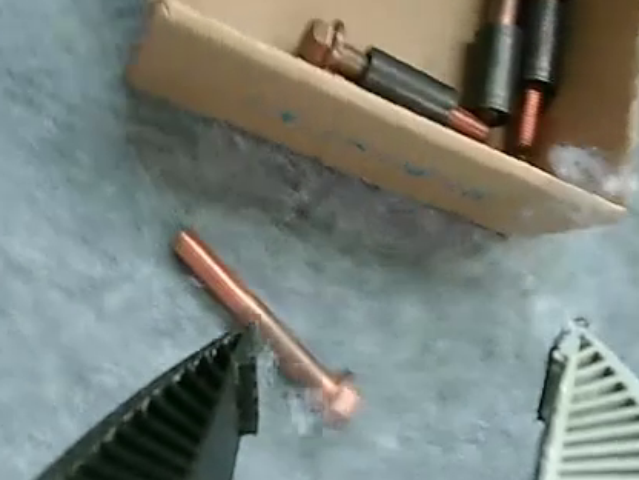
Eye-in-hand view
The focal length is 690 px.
range offset the surface at [550, 286] behind the brown cardboard box near [314, 119] (centimeters): 6.5
distance camera to the surface at [254, 42] (centimeters): 17.4
camera range to the surface at [13, 234] (centimeters): 19.7
measured depth of the surface at [185, 185] (centimeters): 21.8
